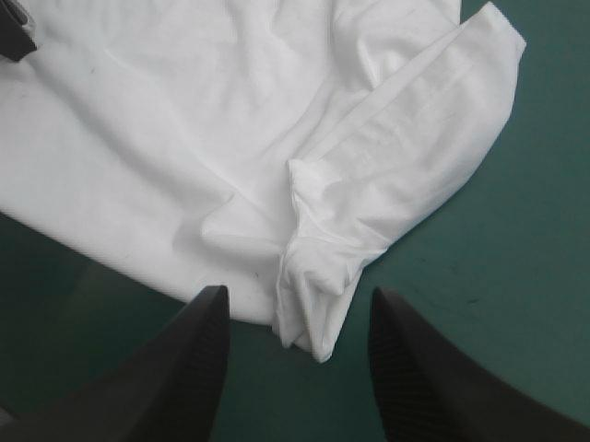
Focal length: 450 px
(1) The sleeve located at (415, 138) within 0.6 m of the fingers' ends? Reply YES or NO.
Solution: YES
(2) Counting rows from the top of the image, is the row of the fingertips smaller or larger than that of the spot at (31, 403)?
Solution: smaller
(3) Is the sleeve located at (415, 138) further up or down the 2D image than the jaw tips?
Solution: up
